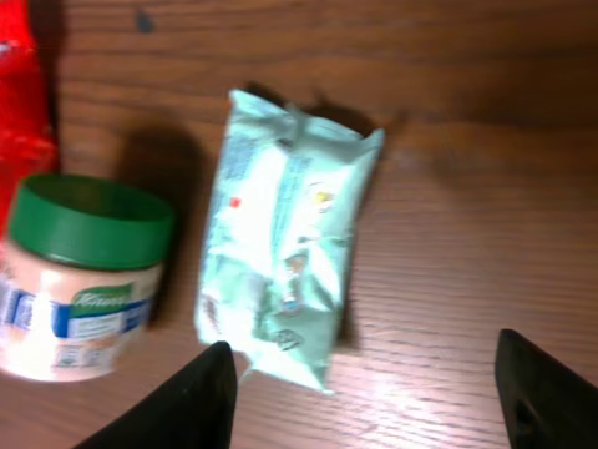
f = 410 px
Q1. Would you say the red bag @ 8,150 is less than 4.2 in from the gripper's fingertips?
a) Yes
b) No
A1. b

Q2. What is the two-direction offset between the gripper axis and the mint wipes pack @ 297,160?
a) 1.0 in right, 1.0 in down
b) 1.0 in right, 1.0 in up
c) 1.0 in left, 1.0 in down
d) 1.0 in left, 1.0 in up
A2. d

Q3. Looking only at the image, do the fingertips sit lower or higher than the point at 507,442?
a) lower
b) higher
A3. b

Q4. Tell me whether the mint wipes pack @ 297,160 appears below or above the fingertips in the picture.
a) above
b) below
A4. a

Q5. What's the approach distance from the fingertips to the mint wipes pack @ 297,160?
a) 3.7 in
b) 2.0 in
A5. a

